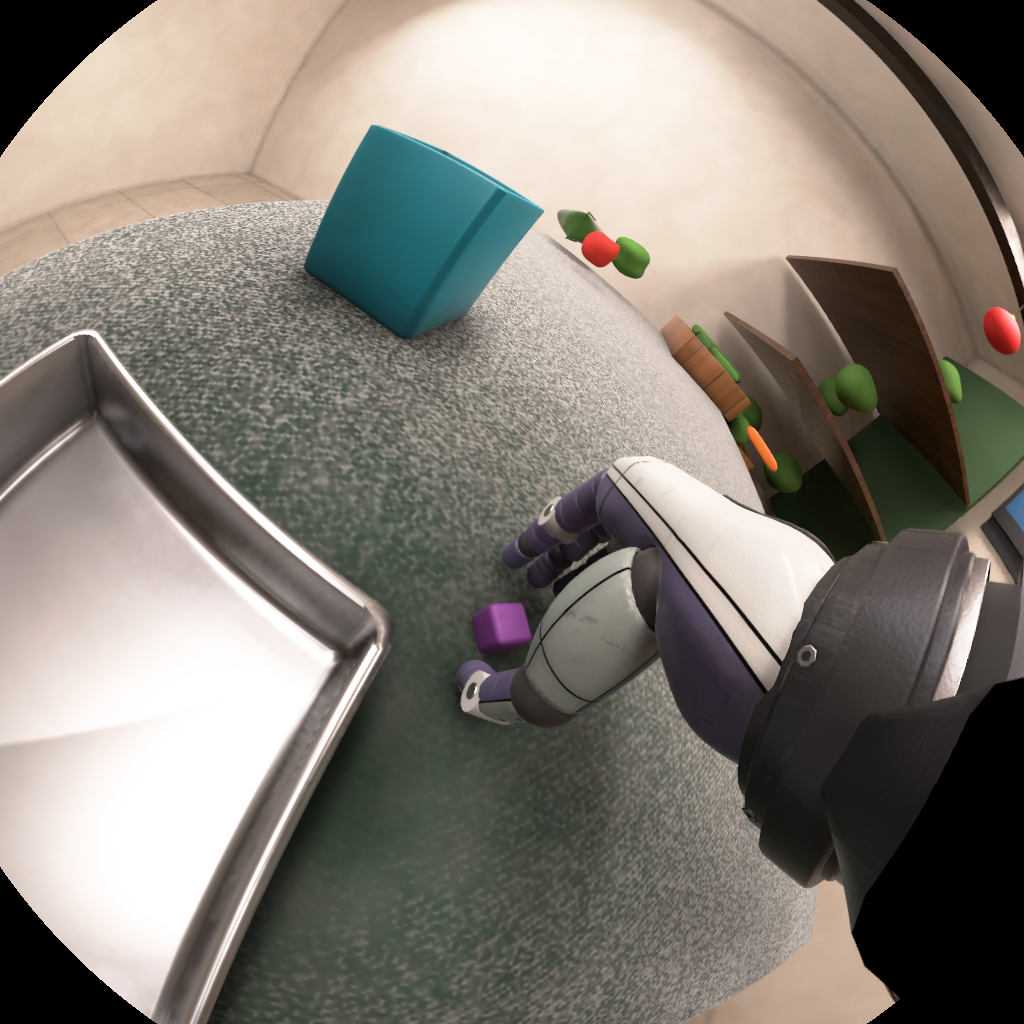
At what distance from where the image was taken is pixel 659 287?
6.342 feet

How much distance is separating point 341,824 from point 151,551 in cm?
12.0

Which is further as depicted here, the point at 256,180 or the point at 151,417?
the point at 256,180

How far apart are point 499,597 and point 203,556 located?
141 mm

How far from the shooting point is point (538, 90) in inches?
49.01

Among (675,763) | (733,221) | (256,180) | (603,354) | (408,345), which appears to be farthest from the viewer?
(256,180)

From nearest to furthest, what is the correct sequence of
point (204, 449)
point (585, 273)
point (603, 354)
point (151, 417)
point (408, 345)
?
point (151, 417), point (204, 449), point (408, 345), point (603, 354), point (585, 273)

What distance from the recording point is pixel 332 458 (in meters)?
0.173

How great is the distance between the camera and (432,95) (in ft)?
4.412

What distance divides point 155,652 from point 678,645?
0.502ft

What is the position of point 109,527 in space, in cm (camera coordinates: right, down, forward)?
(-15.2, 0.6, 8.3)

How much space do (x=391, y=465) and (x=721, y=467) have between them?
739 millimetres

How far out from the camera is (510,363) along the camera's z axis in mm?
351

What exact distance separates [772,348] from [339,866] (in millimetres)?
1778

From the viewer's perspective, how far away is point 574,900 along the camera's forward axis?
0.109 metres

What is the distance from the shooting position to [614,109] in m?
1.240

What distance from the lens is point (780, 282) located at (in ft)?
5.308

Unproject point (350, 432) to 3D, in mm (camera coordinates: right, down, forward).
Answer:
(-88, -43, 189)

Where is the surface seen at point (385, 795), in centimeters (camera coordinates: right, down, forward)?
(-4.7, 10.5, 10.6)

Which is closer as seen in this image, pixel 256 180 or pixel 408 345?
pixel 408 345

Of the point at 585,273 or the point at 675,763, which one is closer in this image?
the point at 675,763

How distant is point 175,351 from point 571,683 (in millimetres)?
247

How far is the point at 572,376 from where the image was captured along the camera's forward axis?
434mm
